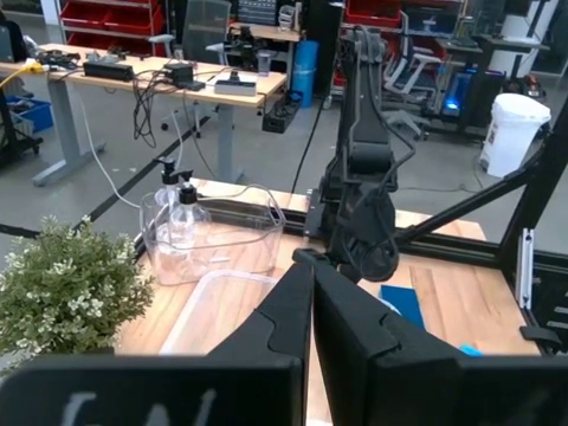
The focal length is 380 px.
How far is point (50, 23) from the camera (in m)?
4.921
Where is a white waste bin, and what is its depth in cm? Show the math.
Location: (520, 113)
Edge pixels: (491, 123), (528, 147)
Size in the image = sqrt((528 - 491)**2 + (147 - 123)**2) = 44 px
Real size ~ 34.4 cm
Depth = focal length * real size / size in the image = 380 * 34.4 / 44 = 297.1 cm
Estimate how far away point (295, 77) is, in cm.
405.4
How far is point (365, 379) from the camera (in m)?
0.063
